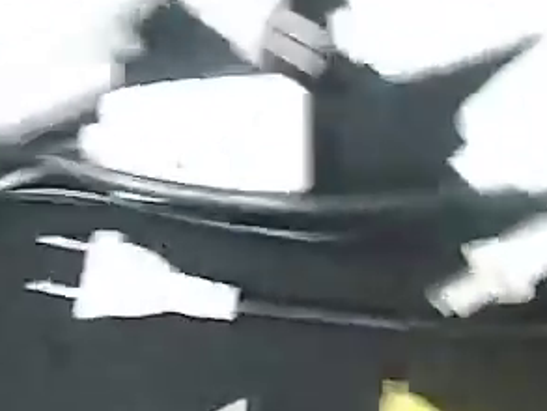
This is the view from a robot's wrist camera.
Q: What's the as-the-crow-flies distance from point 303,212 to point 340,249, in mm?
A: 16 millimetres
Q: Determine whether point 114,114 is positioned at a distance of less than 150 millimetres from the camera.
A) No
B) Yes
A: A
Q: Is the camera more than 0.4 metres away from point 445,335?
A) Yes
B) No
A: B
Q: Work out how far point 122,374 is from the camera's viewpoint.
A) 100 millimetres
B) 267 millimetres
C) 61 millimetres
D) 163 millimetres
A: B
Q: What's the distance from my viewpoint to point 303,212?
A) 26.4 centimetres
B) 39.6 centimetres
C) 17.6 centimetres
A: A
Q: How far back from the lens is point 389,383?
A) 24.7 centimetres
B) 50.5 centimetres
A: A
